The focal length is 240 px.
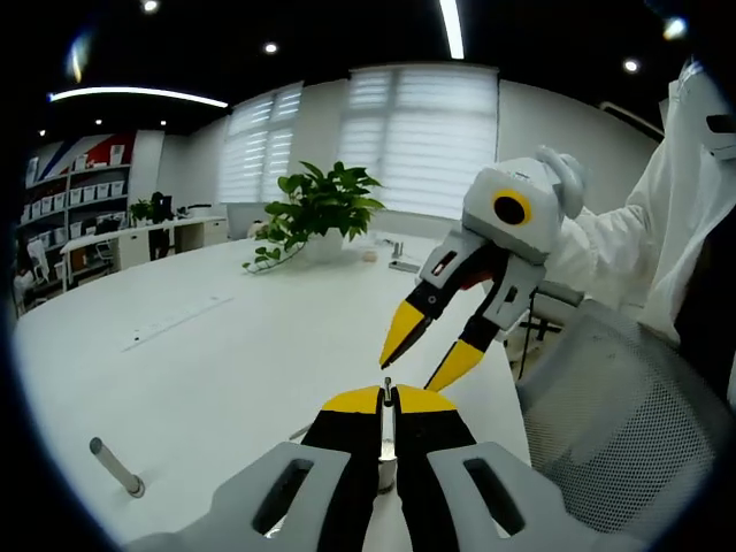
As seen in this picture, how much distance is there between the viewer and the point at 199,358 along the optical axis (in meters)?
0.265

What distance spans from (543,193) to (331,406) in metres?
0.161

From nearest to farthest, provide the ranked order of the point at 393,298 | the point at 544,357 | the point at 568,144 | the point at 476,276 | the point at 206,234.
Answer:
the point at 476,276 < the point at 544,357 < the point at 393,298 < the point at 568,144 < the point at 206,234

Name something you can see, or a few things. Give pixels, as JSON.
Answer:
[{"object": "cotter pin", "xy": [388, 392]}]

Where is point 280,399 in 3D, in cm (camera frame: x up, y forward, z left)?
(-13.7, 23.9, 11.9)

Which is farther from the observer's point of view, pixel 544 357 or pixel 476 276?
pixel 544 357

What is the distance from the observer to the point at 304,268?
2.466 feet

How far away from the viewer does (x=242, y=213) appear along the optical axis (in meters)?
1.399

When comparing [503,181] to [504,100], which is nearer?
[503,181]

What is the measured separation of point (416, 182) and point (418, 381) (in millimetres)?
2212

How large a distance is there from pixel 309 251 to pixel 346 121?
2.219 metres

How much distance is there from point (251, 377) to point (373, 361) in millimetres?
173

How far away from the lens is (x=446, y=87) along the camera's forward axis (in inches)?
73.24

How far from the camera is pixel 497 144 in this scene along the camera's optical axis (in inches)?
74.40

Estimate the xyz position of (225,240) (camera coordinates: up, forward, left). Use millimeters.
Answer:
(507, 2585, 1991)

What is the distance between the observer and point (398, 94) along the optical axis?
2021 mm

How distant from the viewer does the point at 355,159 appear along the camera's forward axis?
2.326 meters

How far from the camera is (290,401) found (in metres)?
0.239
